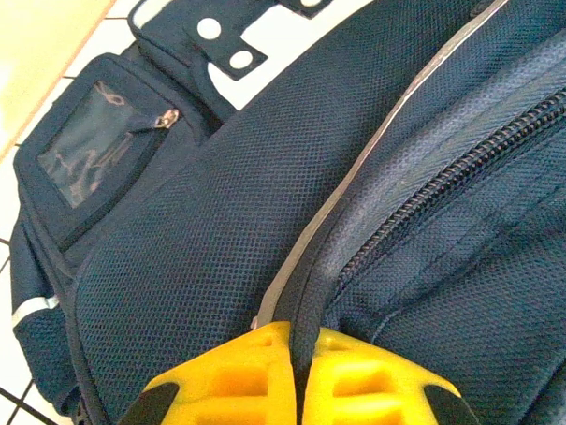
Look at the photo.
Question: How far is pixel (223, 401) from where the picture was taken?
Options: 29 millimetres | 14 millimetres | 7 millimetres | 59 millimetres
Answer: 59 millimetres

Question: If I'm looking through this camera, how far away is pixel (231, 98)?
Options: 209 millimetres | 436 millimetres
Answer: 209 millimetres

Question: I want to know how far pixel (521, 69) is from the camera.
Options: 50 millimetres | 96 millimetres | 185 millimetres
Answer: 96 millimetres

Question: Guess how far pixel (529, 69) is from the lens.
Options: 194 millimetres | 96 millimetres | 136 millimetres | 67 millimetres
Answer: 96 millimetres

